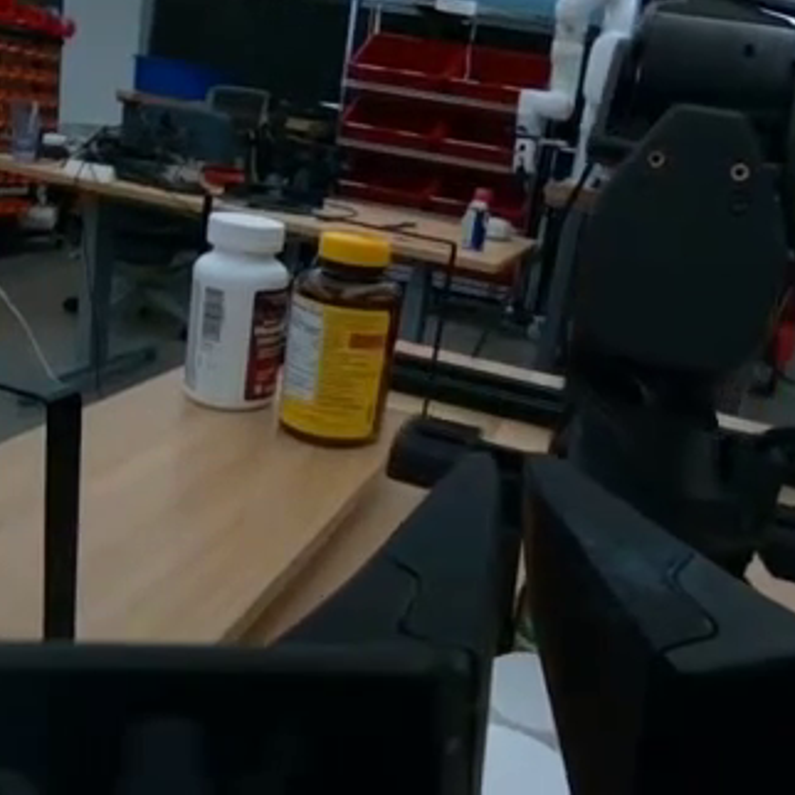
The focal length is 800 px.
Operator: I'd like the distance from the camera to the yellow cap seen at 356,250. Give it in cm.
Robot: 50.2 cm
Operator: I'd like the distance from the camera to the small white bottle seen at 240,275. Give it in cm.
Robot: 52.8 cm
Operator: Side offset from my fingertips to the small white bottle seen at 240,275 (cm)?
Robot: left 14.8 cm
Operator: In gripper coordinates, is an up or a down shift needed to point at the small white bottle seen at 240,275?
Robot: down
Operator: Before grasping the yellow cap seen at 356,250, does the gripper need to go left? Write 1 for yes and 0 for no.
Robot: 1
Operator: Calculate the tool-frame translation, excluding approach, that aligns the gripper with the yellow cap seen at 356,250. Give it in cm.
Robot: left 6.9 cm, then down 5.2 cm
